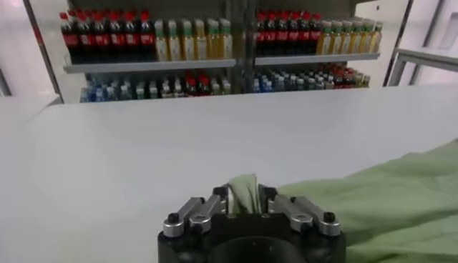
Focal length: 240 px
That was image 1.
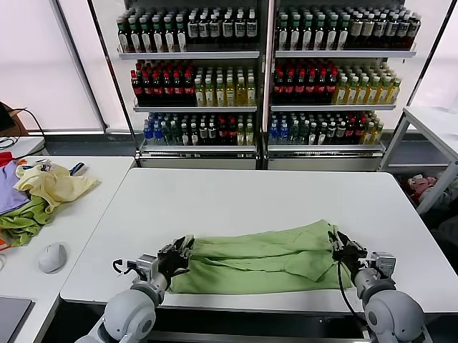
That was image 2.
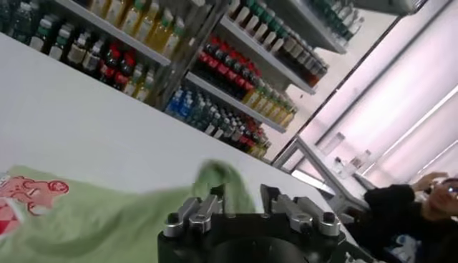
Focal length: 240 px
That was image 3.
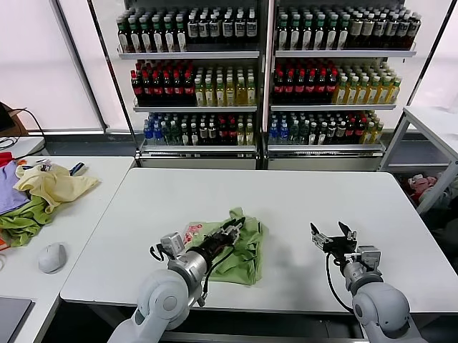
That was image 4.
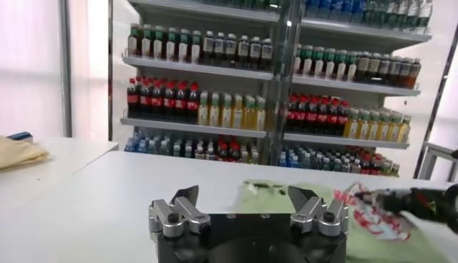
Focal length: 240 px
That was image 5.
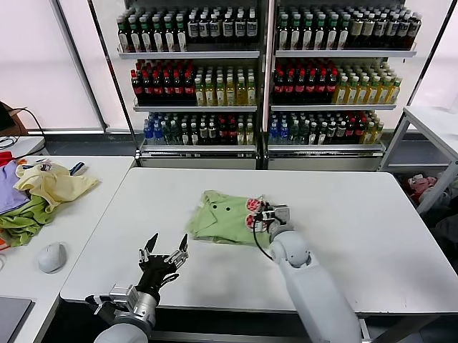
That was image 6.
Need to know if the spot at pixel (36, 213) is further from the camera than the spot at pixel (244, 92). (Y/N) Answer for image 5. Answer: N
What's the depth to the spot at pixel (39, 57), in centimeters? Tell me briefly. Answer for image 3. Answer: Approximately 42.7 cm.
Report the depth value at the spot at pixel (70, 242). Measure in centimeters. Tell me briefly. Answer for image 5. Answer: Around 31.5 cm.
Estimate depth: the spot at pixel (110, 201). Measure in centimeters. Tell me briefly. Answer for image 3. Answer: It's roughly 28.4 cm from the lens.
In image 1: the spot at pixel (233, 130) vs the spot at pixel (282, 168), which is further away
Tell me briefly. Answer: I'd go with the spot at pixel (233, 130).
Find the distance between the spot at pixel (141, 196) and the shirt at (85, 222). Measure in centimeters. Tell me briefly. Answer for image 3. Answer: I'd say 8.4 cm.
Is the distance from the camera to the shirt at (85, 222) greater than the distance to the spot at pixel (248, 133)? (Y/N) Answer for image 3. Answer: N
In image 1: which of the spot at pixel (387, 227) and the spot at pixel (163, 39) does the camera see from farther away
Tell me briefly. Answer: The spot at pixel (163, 39) is more distant.
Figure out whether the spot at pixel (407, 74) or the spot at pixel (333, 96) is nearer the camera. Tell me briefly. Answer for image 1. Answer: Going with the spot at pixel (333, 96).
